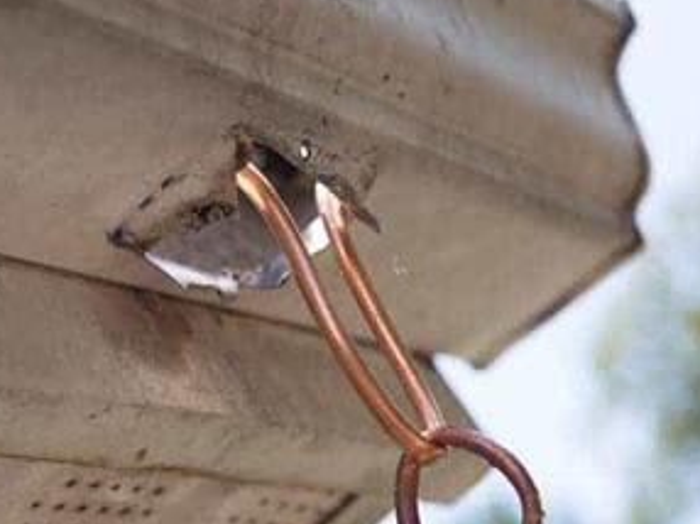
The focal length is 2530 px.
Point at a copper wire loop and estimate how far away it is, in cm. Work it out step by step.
Pixel: (329, 314)
Edges: (243, 167), (424, 461)
Size in pixels = sqrt((424 - 243)**2 + (461 - 167)**2) = 345 px
Physical size ~ 10.9 cm
Depth = focal length * physical size / size in pixels = 2530 * 10.9 / 345 = 79.9 cm
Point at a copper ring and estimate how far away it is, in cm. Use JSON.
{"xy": [500, 466], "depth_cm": 73.1}
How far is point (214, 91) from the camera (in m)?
0.797
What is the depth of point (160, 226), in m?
0.840
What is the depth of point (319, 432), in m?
0.899
